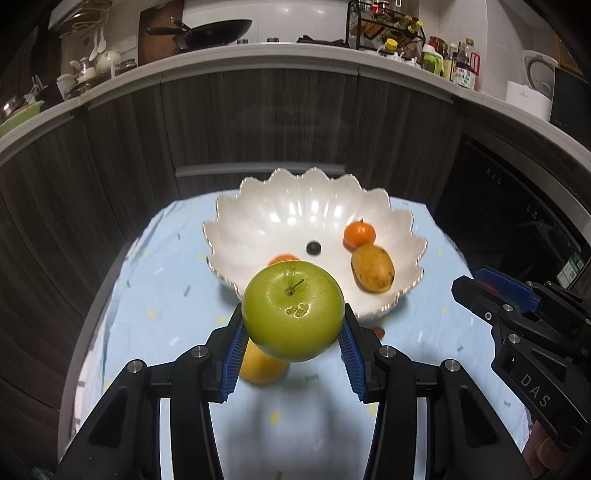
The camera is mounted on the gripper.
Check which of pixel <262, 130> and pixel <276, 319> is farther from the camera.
Pixel <262, 130>

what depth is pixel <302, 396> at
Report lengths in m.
Approx. 0.188 metres

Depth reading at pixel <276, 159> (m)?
Approx. 0.676 metres

